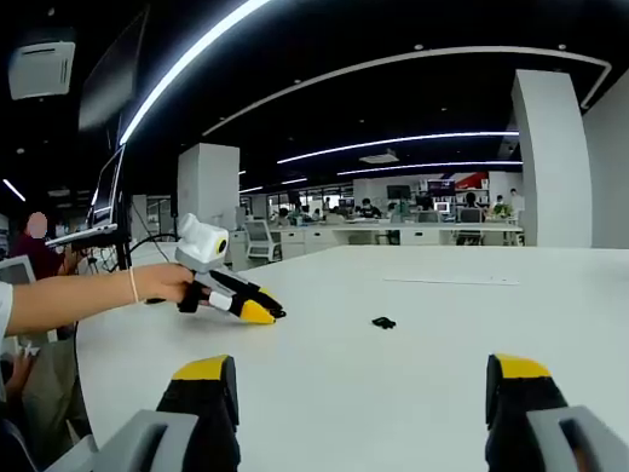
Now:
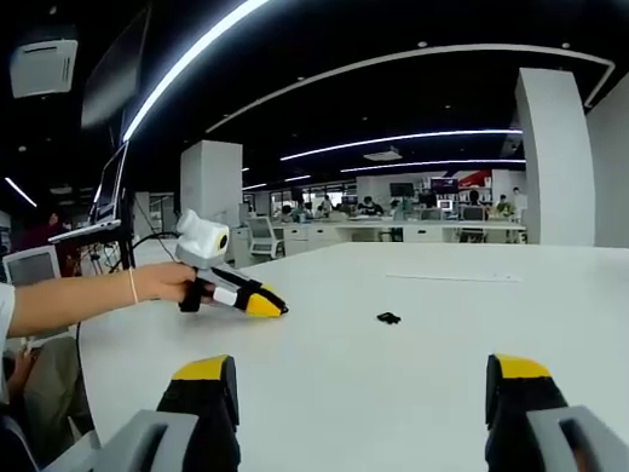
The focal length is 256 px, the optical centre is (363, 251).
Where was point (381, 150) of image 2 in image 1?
[378, 153]
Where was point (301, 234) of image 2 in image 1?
[298, 237]
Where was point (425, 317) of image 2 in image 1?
[422, 321]
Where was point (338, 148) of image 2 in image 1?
[335, 150]
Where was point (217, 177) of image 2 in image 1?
[214, 180]
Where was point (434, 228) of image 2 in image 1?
[431, 230]
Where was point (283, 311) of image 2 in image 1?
[279, 316]
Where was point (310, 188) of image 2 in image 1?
[306, 191]
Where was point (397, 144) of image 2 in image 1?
[394, 147]
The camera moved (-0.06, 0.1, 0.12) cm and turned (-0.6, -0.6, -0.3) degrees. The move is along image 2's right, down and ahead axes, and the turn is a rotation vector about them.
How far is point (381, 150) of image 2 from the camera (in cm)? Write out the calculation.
In image 1: (378, 153)
Lens distortion: small
Without the rotation = (378, 153) rotated by (0.6, 0.6, 0.3) degrees = (381, 150)
Shift in x = 381 - 381 = 0 px, too small to triangulate
Depth by eye: about 486.5 cm
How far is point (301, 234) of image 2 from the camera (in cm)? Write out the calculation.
In image 1: (298, 237)
Lens distortion: small
Without the rotation = (298, 237) rotated by (0.6, 0.6, 0.3) degrees = (301, 234)
Shift in x = 301 - 301 = 0 px, too small to triangulate
Depth by eye: about 327.4 cm
